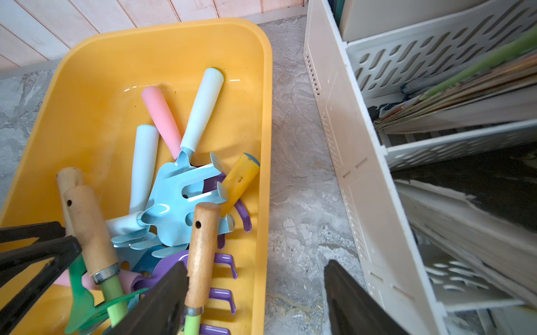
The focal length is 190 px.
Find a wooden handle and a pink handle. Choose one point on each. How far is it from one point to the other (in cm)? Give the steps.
Wooden handle: at (204, 242), depth ≈ 16.0 cm
Pink handle: at (157, 106), depth ≈ 23.0 cm
Gap across the image ≈ 15.0 cm
Depth gap = 23.0 − 16.0 = 7.0 cm
Total distance = √(gap across the image² + depth gap²) = √(15.0² + 7.0²) = 16.6 cm
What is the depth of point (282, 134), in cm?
22.7
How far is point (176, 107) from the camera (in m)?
0.253
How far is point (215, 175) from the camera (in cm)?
20.2
